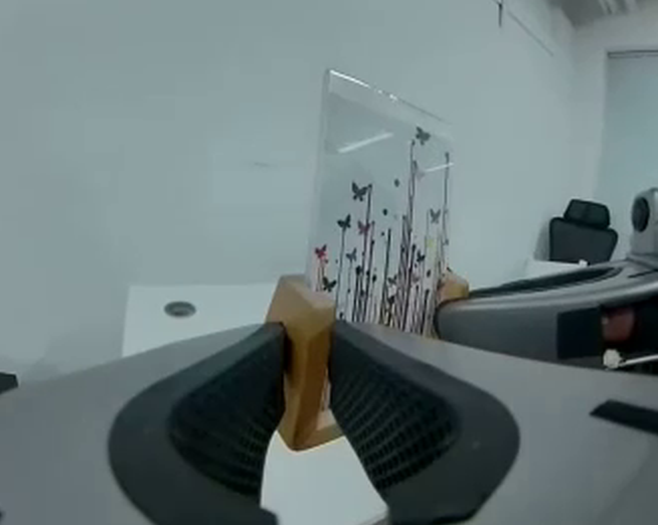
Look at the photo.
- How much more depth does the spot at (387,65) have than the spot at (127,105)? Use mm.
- 338 millimeters.
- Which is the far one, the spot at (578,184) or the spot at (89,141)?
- The spot at (578,184).
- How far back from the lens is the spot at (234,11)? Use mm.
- 642 millimeters.
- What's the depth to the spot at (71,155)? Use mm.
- 601 millimeters.
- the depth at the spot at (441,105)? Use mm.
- 1165 millimeters.
